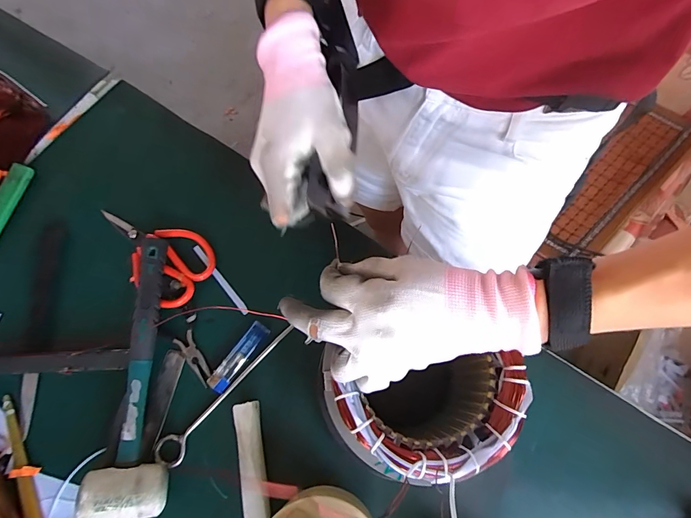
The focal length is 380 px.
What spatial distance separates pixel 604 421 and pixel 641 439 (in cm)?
4.1

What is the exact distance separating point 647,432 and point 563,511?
130 mm

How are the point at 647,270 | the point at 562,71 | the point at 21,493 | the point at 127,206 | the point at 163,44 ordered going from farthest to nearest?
the point at 163,44 → the point at 127,206 → the point at 21,493 → the point at 562,71 → the point at 647,270

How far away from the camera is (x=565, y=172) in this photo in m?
0.40

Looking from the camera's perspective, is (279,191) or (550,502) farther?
(550,502)

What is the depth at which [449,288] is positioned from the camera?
0.24 metres

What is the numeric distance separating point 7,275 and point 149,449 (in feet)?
0.89

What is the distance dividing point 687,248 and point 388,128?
286 millimetres

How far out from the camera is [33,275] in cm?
45.5

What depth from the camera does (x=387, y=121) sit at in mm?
407

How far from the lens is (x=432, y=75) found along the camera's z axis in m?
0.30

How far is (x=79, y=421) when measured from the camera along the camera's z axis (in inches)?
16.00

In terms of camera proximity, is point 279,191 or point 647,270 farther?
point 279,191

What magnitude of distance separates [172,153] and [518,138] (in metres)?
0.42

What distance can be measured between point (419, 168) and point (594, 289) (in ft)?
0.80

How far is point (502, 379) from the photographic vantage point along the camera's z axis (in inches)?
11.05

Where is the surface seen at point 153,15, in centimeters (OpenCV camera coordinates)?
(-82.1, -104.0, 166.6)

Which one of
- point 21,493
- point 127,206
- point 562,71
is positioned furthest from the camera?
point 127,206

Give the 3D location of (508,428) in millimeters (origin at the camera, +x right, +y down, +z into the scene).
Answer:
(111, 115, 252)

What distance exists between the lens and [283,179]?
27.3 centimetres

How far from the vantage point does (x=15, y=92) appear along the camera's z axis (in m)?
0.51

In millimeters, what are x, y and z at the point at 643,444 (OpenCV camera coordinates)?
(329, 205, 405)

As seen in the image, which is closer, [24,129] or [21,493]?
[21,493]
